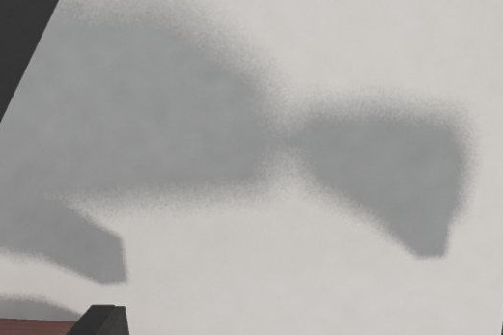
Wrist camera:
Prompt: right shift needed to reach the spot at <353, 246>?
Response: Yes

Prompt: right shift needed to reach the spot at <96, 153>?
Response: No

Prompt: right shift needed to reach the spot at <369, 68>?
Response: Yes

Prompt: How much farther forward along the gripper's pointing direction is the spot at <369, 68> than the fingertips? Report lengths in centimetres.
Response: 2.0 cm ahead.

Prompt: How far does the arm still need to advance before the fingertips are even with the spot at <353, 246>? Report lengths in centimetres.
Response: Something like 2.5 cm.

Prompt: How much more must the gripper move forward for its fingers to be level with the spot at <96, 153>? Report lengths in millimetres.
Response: 16 mm from the fingertips.

